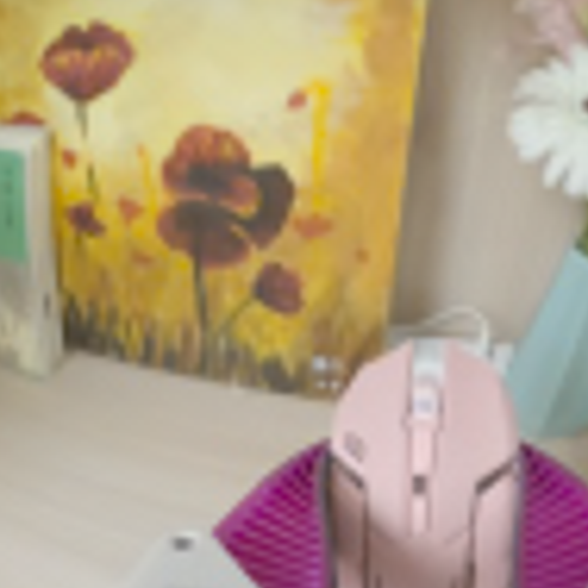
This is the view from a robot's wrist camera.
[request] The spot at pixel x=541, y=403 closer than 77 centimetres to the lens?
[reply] yes
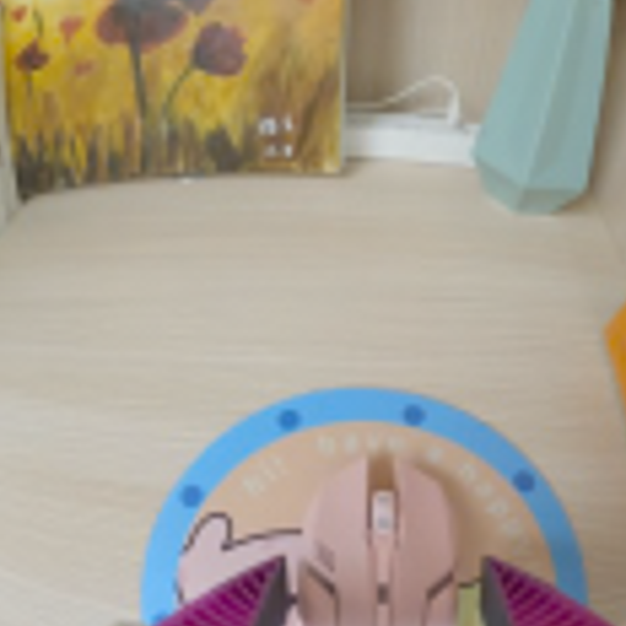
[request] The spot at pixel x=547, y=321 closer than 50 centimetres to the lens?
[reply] yes
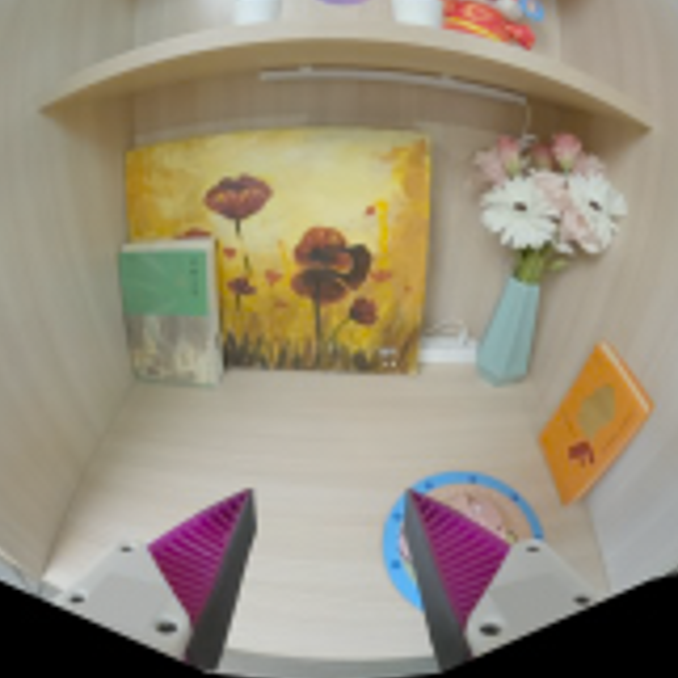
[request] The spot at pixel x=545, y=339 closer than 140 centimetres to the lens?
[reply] yes
